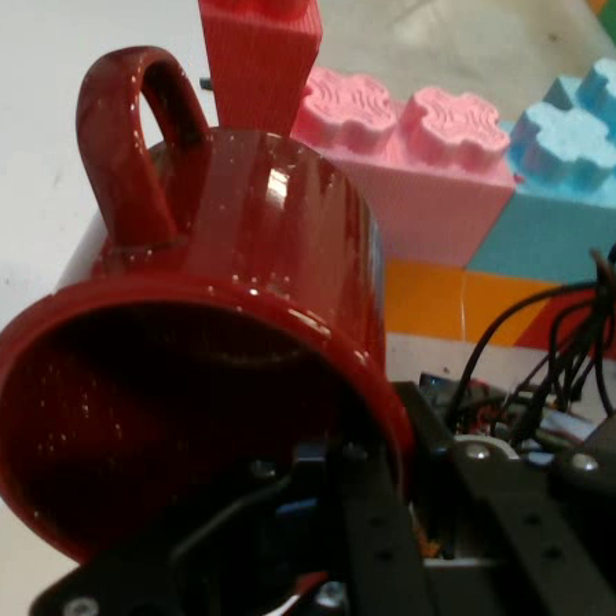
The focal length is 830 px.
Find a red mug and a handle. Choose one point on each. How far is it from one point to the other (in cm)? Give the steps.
Red mug: at (206, 337), depth ≈ 23.2 cm
Handle: at (117, 162), depth ≈ 14.2 cm
Difference in the image plane ≈ 3.8 cm
Depth difference = 23.2 − 14.2 = 9.0 cm
Straight-line distance = √(difference in the image plane² + depth difference²) = √(3.8² + 9.0²) = 9.8 cm
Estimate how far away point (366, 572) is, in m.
0.103
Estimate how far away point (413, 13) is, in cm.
223.5
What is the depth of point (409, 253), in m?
1.159
